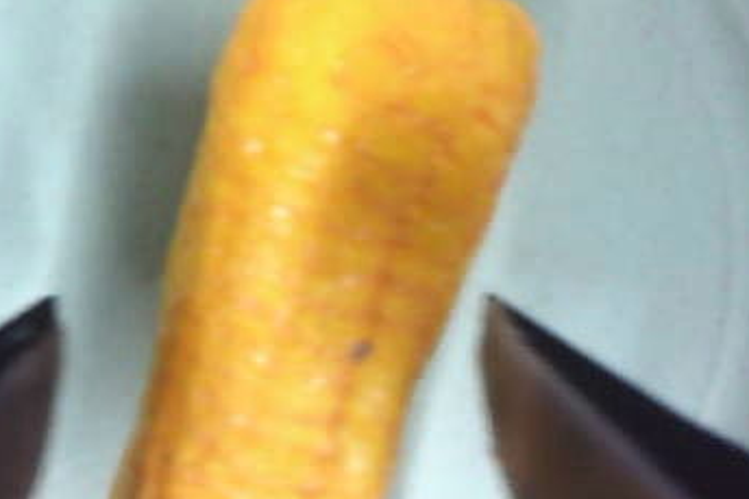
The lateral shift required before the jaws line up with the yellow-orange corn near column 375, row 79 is 1 centimetre to the right.
